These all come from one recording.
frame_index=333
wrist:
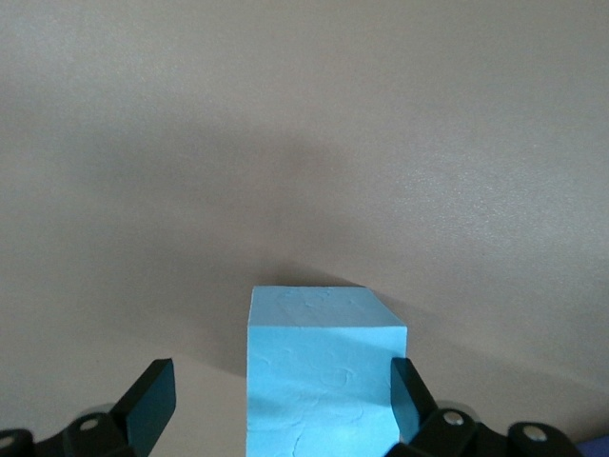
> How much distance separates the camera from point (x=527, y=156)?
Looks like 18.1 centimeters.
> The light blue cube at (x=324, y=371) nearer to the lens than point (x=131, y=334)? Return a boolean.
true
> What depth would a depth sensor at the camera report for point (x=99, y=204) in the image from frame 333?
Depth: 19.9 centimeters.
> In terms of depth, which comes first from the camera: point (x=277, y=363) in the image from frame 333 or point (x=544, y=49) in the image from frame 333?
Point (x=277, y=363) in the image from frame 333 is nearer the lens.
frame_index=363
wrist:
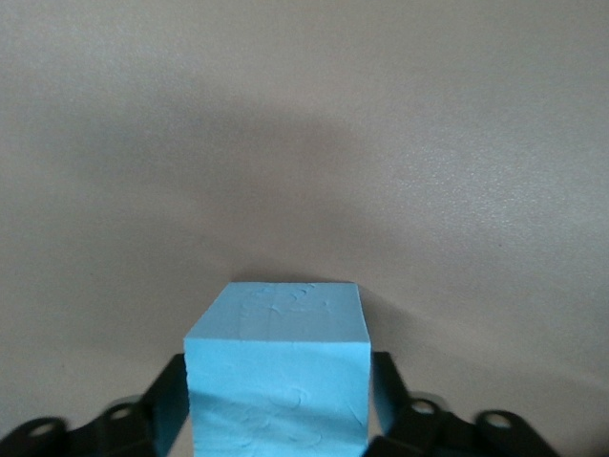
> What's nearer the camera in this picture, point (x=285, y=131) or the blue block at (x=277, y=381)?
The blue block at (x=277, y=381) is the nearer one.
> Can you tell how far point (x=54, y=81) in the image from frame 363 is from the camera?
16.5 centimeters, roughly.
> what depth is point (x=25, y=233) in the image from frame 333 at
Close to 20.3 centimeters.
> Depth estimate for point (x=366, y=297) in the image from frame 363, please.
Maybe 17.3 centimeters.
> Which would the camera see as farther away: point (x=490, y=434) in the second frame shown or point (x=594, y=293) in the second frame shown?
It would be point (x=594, y=293) in the second frame shown.
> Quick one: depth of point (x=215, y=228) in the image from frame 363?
Approximately 17.2 centimeters.
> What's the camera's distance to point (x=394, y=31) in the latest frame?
15.1 centimeters, roughly.
